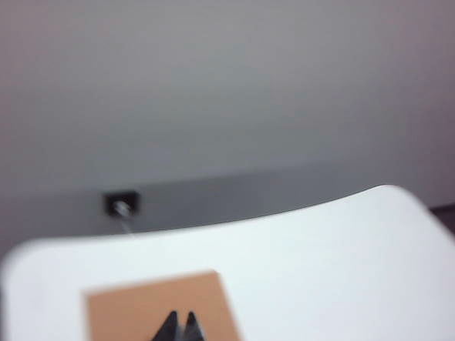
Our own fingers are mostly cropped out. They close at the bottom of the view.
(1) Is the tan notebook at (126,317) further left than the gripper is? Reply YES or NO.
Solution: YES
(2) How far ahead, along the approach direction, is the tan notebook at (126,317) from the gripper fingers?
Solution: Around 0.235 m to go.
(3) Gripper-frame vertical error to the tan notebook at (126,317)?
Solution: It's 0.274 m down in the gripper's frame.
